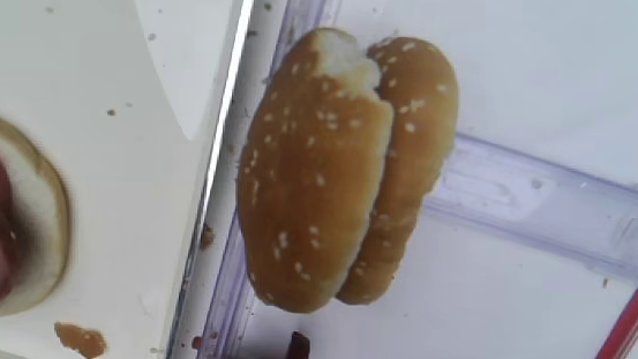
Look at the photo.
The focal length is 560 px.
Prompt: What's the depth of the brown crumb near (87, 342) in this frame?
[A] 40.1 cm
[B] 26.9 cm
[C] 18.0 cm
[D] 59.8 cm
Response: B

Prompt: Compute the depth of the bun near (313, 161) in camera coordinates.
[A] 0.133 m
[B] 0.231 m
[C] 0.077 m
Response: A

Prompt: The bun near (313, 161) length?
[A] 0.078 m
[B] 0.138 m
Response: A

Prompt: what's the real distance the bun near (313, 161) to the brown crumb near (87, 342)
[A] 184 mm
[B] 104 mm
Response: A

